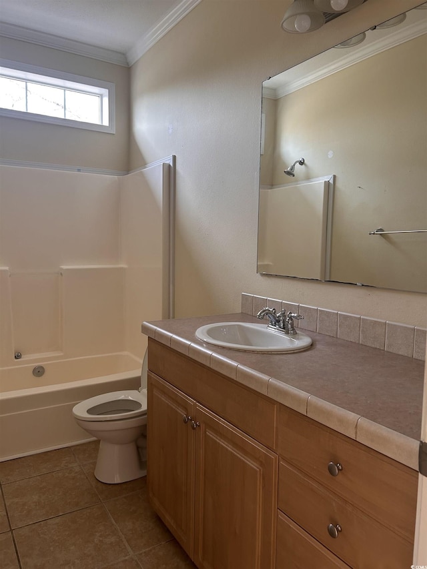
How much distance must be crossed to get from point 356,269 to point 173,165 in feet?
5.55

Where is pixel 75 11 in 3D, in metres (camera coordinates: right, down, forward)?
(-0.93, -1.84, 2.87)

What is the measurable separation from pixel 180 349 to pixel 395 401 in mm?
837

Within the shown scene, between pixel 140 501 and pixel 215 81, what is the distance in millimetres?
2324

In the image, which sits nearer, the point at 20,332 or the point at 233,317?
the point at 233,317

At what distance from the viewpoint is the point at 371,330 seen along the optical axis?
1575mm

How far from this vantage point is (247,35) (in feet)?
7.20

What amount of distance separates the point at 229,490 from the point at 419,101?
1.43 metres

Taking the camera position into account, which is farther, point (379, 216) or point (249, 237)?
point (249, 237)

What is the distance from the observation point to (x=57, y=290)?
3.43m

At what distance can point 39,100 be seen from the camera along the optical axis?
3.36 meters

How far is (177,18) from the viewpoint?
2.79m

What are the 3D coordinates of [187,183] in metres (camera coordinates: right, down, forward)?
(-0.17, -0.66, 2.79)

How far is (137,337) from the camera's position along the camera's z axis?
346 centimetres

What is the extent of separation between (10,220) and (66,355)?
1130mm

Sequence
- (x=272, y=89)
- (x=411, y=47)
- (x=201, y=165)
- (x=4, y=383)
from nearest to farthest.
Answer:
1. (x=411, y=47)
2. (x=272, y=89)
3. (x=201, y=165)
4. (x=4, y=383)

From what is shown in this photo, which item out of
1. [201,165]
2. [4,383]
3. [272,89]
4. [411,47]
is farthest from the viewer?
[4,383]

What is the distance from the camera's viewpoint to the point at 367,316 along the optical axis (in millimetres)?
1619

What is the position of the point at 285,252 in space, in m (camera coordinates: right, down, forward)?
(0.34, -0.15, 2.01)

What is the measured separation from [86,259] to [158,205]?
926mm

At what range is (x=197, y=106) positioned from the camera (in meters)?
2.63

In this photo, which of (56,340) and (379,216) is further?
(56,340)

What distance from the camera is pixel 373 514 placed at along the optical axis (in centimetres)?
89
